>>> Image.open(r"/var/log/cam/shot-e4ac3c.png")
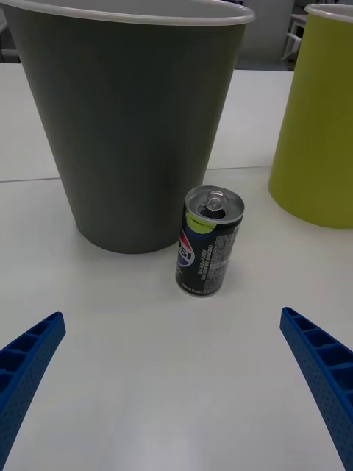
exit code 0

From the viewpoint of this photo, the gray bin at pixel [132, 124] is 221 millimeters away.
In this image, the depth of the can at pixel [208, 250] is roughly 254 millimeters.
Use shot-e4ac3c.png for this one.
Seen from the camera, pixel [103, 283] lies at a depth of 308 millimeters.
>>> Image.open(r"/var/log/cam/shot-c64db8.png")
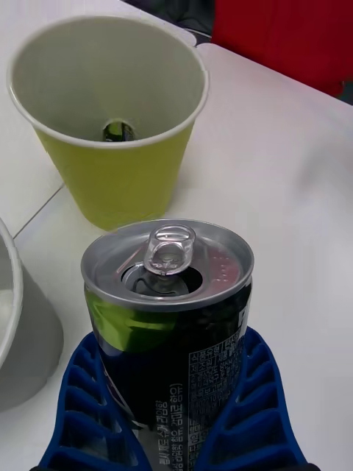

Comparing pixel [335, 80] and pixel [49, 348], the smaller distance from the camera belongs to pixel [49, 348].
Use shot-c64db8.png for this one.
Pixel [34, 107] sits 321 millimeters from the camera.
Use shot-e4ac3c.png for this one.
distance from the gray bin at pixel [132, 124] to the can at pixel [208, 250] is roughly 120 millimeters
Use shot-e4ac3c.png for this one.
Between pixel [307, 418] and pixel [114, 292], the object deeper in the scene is pixel [114, 292].
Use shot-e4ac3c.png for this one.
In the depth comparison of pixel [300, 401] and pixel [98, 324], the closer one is pixel [300, 401].
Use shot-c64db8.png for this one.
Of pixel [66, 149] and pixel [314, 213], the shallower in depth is pixel [66, 149].
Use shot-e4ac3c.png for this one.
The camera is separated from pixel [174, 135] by 240 millimeters.
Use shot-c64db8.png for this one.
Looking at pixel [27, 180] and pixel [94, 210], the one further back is pixel [27, 180].
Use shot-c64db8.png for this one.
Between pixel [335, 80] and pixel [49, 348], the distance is 785 millimeters.
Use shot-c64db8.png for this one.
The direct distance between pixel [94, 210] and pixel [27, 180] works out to 182 millimeters.
